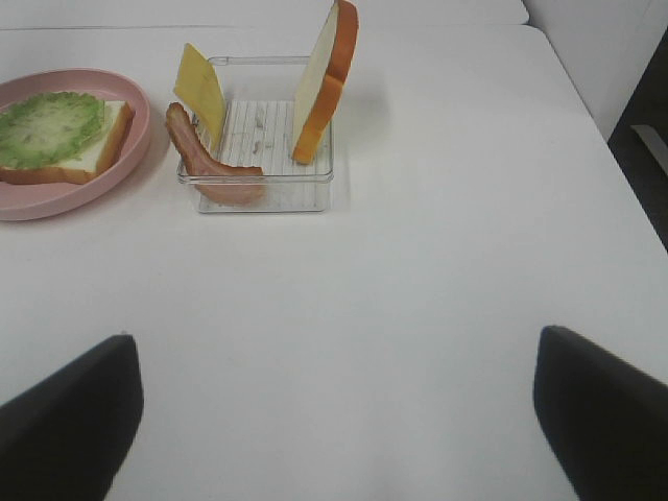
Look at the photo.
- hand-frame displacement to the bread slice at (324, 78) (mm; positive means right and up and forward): [-1, 36, 358]
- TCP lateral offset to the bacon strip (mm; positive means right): -110
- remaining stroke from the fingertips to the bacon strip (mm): 347
